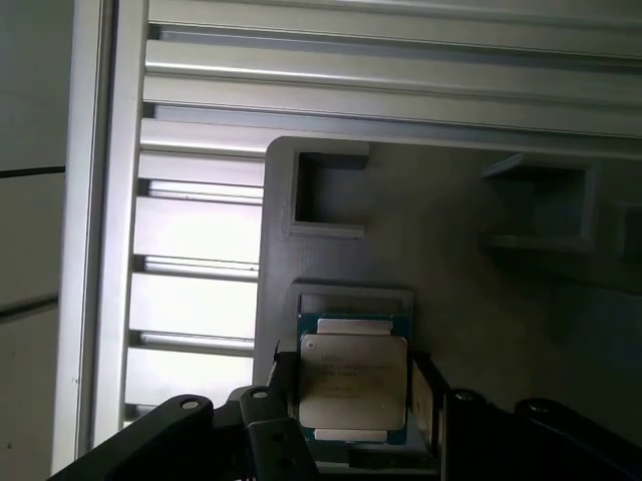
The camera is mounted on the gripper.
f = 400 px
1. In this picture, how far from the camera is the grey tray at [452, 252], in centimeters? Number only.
19.6
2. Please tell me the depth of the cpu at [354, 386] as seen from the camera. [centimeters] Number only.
15.4
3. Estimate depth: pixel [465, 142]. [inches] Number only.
7.9
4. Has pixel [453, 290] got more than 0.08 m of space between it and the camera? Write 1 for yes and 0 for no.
1
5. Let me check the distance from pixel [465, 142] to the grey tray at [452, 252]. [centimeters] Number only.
5.7
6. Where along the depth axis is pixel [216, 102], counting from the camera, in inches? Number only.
7.9
